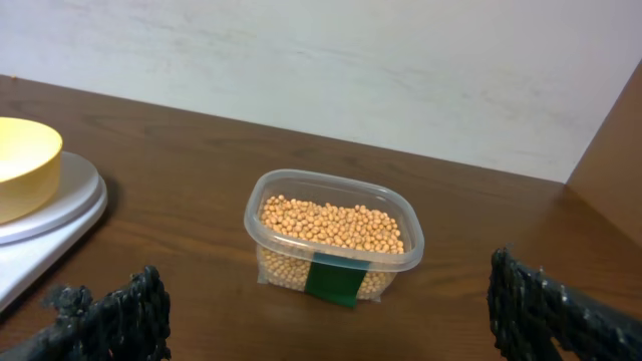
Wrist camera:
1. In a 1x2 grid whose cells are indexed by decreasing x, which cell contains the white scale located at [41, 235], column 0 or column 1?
column 1
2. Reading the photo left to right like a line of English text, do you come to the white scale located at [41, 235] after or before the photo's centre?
before
